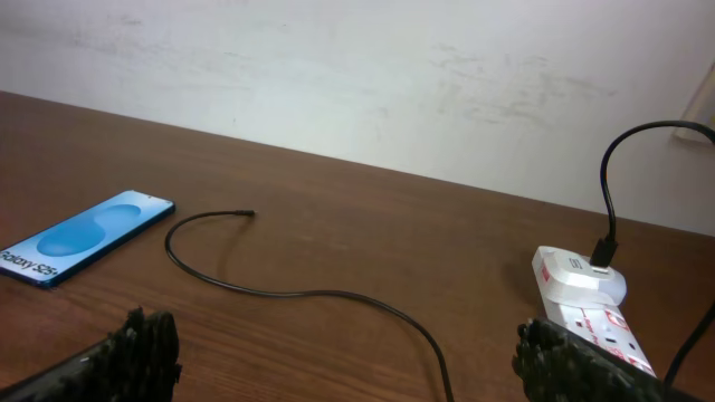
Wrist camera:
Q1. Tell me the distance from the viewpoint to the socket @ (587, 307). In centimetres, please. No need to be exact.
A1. 33 centimetres

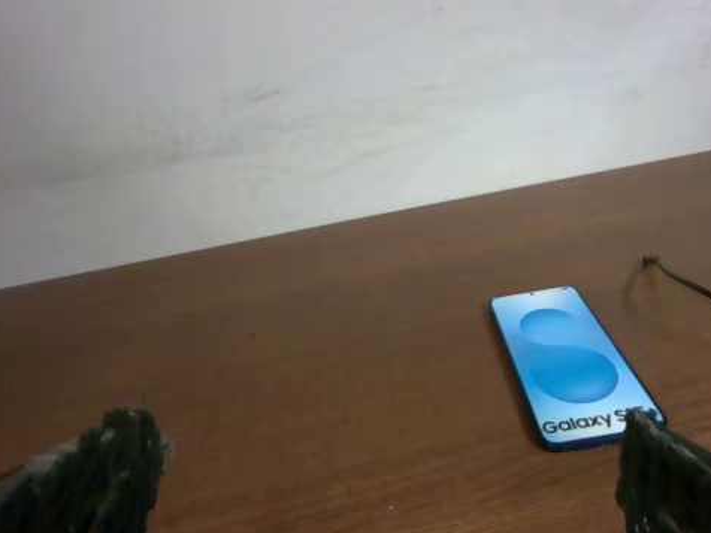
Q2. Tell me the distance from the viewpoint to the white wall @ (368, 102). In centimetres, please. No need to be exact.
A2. 56 centimetres

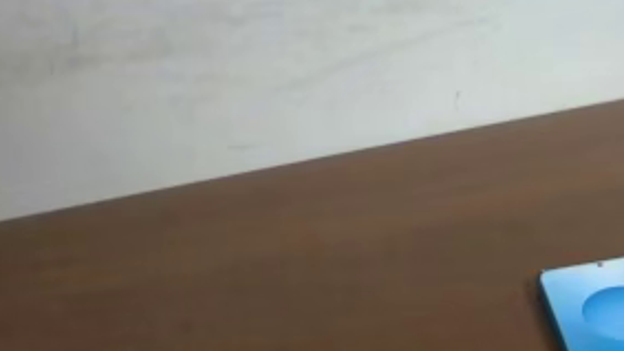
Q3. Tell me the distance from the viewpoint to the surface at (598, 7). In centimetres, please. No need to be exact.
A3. 59 centimetres

